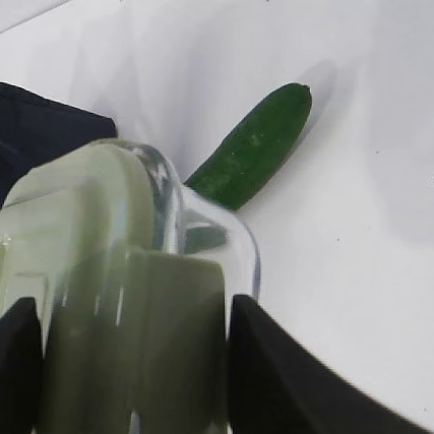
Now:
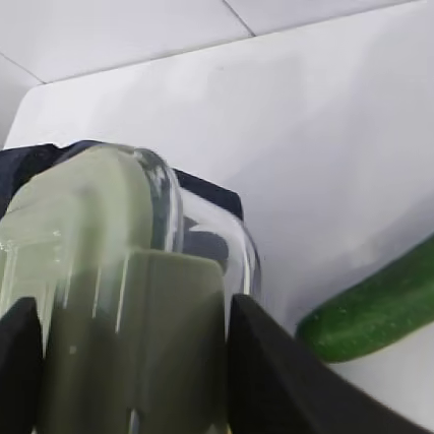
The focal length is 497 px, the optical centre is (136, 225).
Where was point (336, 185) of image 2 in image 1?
[194, 107]
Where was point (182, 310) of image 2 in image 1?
moved
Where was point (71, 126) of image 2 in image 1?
[19, 73]
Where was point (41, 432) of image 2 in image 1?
on the gripper
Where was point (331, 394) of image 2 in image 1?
on the gripper
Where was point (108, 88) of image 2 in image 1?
[43, 33]
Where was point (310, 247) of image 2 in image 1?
[174, 166]
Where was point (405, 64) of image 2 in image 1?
out of view
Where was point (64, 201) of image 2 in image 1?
moved
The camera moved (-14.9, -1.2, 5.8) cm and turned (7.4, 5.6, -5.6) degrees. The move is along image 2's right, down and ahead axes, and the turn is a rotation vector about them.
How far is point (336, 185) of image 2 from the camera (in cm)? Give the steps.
Same point in image 1: (194, 107)
Lens distortion: small
Corrected for the turn = (194, 107) rotated by (-7.4, -5.6, 5.6) degrees = (152, 177)
Shift in x = 152 - 336 = -184 px
Pixels from centre = 152 - 136 = 16 px
Depth = (focal length * move right - pixels from centre * move ahead) / shift = (497 * (-14.9) - 16 * 5.8) / (-184) = (-7405.3 - 92.8) / (-184) = -7498.1 / (-184) = 40.8 cm
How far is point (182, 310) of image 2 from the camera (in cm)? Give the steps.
Same point in image 1: it moved, so can't triangulate
Depth ≈ 10.7 cm
